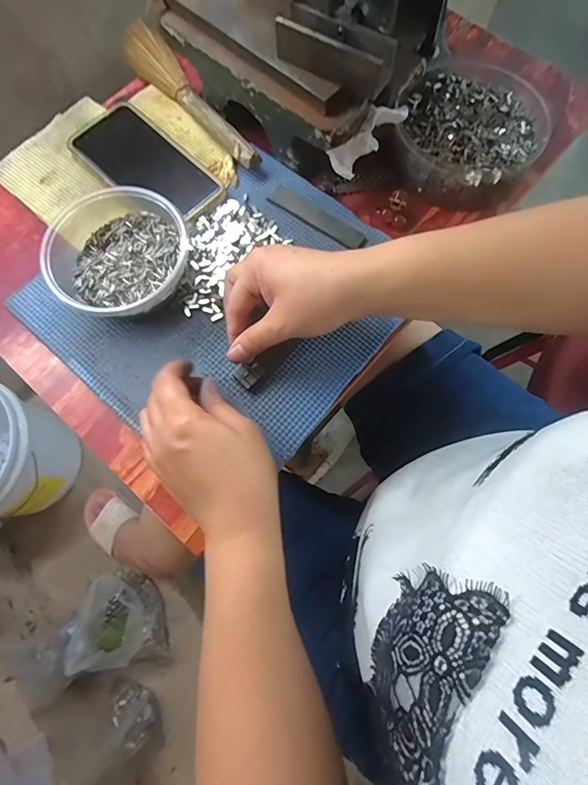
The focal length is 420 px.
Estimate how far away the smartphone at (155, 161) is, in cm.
40.0
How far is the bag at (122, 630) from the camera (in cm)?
80.4
